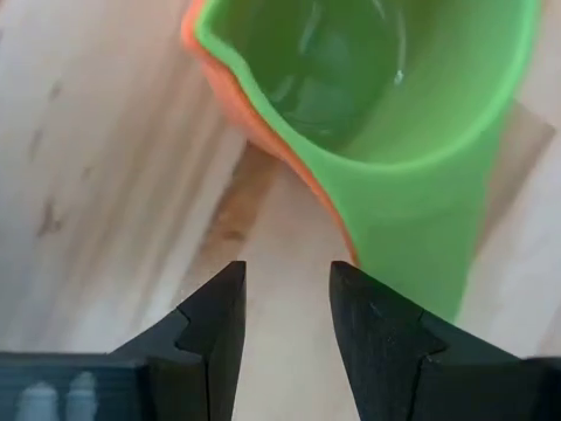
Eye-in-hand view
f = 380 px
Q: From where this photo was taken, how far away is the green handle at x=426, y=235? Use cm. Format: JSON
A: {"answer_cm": 10.7}
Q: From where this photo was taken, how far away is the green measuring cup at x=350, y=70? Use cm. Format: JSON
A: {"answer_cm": 14.4}
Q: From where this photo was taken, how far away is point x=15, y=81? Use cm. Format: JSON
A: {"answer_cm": 11.6}
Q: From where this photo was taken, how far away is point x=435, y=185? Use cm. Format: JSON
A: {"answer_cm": 10.2}
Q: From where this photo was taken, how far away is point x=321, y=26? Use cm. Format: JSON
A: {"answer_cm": 13.8}
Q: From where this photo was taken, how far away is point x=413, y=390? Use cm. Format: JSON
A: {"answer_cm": 6.3}
